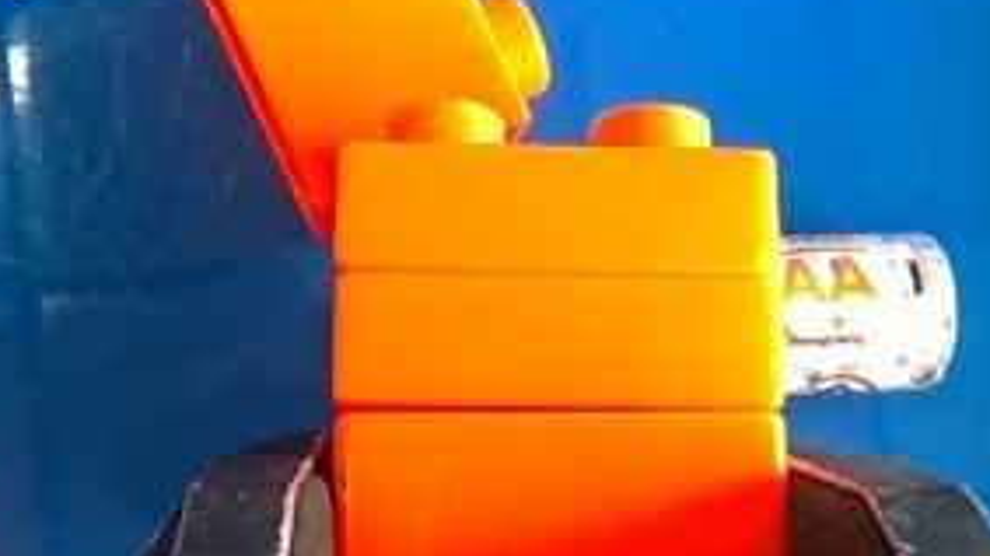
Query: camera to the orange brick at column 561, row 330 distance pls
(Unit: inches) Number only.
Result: 3.8
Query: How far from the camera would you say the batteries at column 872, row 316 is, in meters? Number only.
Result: 0.114
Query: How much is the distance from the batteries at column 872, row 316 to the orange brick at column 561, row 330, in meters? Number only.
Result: 0.032
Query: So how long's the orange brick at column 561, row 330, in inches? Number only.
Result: 1.2
